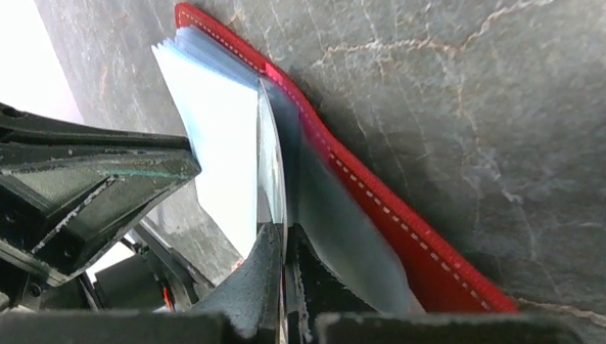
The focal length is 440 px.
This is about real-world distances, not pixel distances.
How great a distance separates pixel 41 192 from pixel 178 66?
0.084 meters

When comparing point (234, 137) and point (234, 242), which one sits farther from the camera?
point (234, 242)

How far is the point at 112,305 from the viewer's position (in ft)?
1.352

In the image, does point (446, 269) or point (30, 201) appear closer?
point (446, 269)

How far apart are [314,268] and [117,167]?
11.9 cm

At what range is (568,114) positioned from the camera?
0.072 meters

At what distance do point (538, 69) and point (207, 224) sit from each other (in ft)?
0.757

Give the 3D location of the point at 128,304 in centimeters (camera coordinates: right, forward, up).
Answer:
(-16.9, 41.8, -12.8)

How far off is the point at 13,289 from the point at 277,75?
0.496ft

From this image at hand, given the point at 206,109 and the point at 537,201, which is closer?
the point at 537,201

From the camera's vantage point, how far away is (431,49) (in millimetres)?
89

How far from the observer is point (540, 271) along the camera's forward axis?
88mm

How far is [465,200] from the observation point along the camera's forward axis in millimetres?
96

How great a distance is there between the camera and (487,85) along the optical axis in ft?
0.268

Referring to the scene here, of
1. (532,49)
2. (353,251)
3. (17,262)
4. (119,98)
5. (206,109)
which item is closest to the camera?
(532,49)

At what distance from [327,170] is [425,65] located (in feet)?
0.152

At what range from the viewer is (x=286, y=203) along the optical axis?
13.6cm

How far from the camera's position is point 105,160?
0.181 metres

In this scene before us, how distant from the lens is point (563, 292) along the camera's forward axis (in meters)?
0.085

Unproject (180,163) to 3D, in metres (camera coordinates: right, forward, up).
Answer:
(-0.054, 0.193, 0.004)

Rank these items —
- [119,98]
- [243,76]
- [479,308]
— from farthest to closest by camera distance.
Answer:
1. [119,98]
2. [243,76]
3. [479,308]

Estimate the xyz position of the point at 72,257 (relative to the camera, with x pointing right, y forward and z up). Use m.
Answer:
(-0.107, 0.199, -0.039)

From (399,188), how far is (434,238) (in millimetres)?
16
